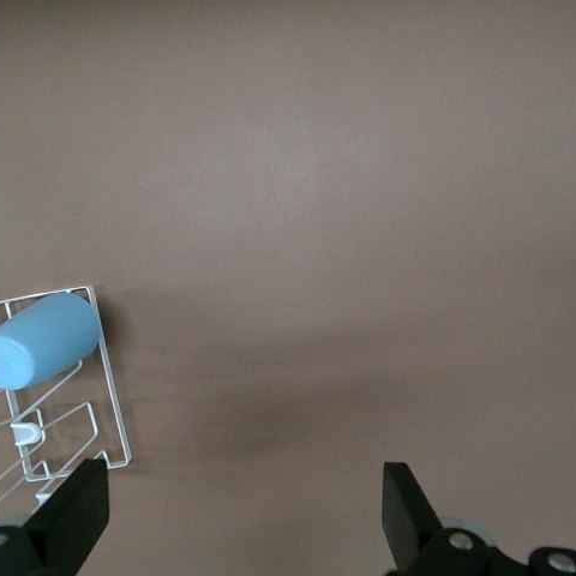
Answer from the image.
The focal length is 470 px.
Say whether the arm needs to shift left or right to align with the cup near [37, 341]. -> left
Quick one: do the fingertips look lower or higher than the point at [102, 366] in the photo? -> lower
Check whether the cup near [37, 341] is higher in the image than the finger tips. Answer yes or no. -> yes
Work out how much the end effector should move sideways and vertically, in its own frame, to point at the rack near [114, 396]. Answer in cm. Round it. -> left: 19 centimetres, down: 10 centimetres
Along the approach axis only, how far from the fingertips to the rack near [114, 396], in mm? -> roughly 395 millimetres
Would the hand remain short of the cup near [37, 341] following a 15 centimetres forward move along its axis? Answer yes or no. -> yes
